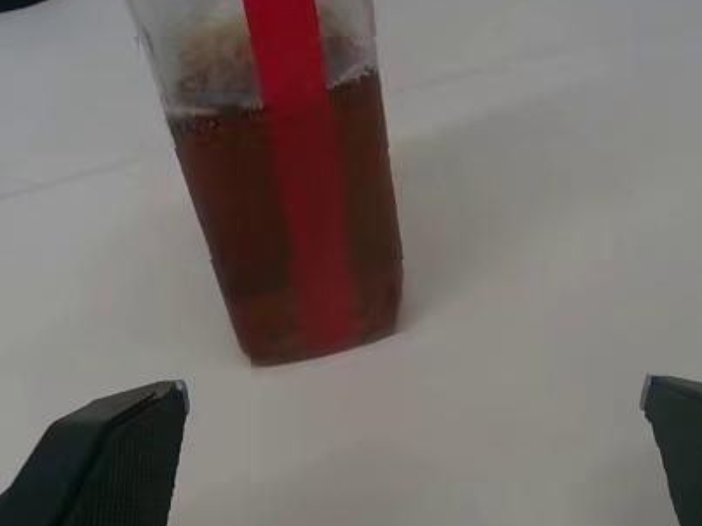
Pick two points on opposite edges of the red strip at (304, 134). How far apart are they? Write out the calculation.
True size ≈ 1.2 cm
Edges: (272, 139), (333, 130)
Size in pixels = √((333 - 272)² + (139 - 130)²) = 62 px
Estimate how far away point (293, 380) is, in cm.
15.8
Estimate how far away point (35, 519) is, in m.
0.06
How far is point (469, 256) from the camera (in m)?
0.18
